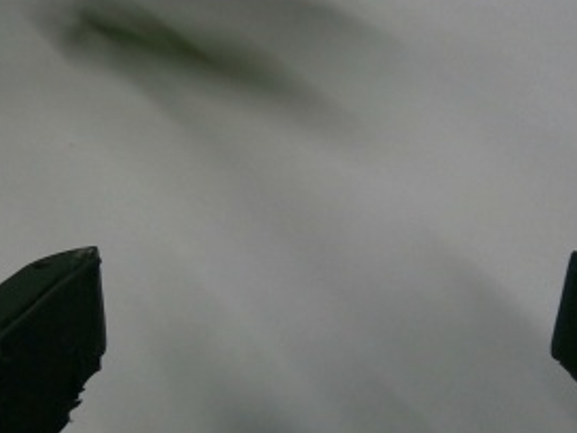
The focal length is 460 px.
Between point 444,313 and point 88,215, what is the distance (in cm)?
12.9

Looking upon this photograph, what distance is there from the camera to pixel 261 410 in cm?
12.9

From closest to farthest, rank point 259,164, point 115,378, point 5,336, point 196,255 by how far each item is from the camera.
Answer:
point 5,336
point 115,378
point 196,255
point 259,164

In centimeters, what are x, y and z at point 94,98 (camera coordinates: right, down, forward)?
(-8.7, -5.3, 20.6)

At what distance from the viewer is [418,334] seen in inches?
5.60

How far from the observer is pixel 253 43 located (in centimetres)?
22.9

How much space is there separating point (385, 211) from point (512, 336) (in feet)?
0.192

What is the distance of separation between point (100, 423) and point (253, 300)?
5.6cm

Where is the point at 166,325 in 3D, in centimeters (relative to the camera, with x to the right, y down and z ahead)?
(-3.8, 3.4, 14.4)

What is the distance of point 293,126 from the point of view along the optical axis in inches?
7.69

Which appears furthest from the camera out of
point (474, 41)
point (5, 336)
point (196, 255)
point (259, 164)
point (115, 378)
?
point (474, 41)

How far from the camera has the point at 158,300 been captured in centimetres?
14.9

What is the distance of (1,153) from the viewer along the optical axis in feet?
0.613

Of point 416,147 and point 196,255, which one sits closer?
point 196,255

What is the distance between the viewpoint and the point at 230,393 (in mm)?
132

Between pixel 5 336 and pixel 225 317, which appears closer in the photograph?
pixel 5 336

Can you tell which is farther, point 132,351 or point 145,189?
point 145,189

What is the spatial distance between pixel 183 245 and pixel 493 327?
0.345ft

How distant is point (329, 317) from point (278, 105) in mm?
100

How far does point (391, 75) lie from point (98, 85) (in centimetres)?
13.5

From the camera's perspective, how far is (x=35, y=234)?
0.538 ft

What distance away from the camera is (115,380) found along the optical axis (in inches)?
5.26

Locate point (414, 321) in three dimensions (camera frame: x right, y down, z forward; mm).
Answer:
(40, 33, 145)
